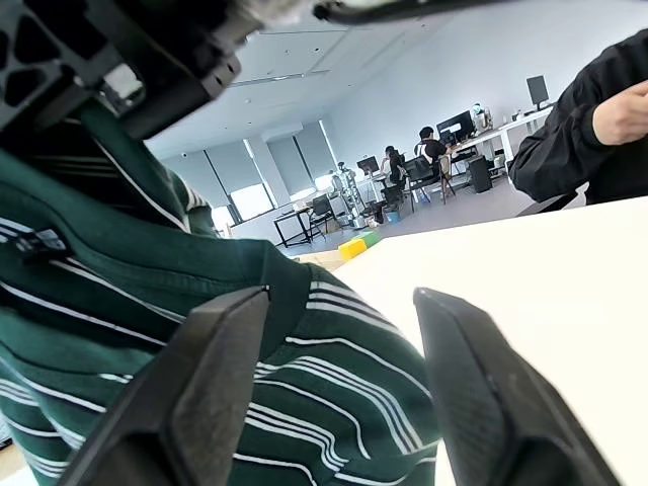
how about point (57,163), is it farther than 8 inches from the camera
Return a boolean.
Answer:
False
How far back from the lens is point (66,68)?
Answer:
3.7 inches.
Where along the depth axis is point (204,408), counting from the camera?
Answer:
2.4 inches.
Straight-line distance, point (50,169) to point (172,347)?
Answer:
3.9 inches.
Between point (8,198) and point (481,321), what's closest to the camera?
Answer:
Point (481,321).
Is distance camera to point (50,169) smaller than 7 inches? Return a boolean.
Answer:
True
